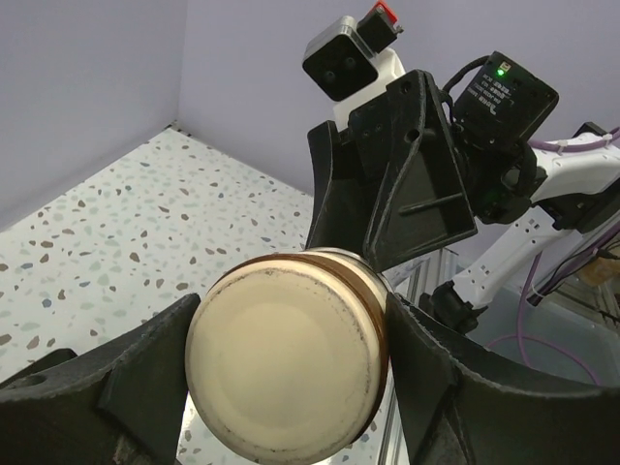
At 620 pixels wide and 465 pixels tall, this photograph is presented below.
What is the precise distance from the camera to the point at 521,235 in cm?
56.3

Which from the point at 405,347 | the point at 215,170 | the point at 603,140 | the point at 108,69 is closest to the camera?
the point at 405,347

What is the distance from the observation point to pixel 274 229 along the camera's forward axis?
0.837 metres

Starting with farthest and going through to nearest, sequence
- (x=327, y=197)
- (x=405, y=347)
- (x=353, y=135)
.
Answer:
(x=353, y=135) > (x=327, y=197) > (x=405, y=347)

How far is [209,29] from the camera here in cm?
85.3

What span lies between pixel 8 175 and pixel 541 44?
94.1 centimetres

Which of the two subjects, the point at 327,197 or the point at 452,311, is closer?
the point at 327,197

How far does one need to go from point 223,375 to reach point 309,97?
32.85 inches

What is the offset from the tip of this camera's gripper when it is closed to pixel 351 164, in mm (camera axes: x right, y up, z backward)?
(32, 73, -110)

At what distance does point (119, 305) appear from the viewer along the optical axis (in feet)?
1.970

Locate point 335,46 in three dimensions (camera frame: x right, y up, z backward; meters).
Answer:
(0.013, 0.124, -0.245)

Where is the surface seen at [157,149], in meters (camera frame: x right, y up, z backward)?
(-0.379, 0.205, -0.896)

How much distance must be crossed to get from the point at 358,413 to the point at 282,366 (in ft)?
0.087

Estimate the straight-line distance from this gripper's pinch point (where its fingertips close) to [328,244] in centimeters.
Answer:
7.1

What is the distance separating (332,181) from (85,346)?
0.499 meters

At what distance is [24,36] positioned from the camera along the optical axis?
0.524 metres

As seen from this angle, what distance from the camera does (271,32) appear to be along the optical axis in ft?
2.669

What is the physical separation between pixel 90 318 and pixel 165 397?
56.1 cm

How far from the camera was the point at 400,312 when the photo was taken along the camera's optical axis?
123 millimetres

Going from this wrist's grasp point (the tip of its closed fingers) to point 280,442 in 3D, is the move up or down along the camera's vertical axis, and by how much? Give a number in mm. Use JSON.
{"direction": "down", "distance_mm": 39}

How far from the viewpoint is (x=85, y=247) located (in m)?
0.653

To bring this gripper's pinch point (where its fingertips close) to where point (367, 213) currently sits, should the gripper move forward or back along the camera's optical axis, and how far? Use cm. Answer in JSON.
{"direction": "forward", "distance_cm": 10.5}

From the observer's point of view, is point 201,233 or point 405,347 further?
point 201,233

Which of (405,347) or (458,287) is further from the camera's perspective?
(458,287)

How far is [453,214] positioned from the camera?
212 mm

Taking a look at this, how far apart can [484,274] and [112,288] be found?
0.609 meters

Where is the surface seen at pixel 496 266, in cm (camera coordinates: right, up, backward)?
(28.6, -5.0, -59.7)
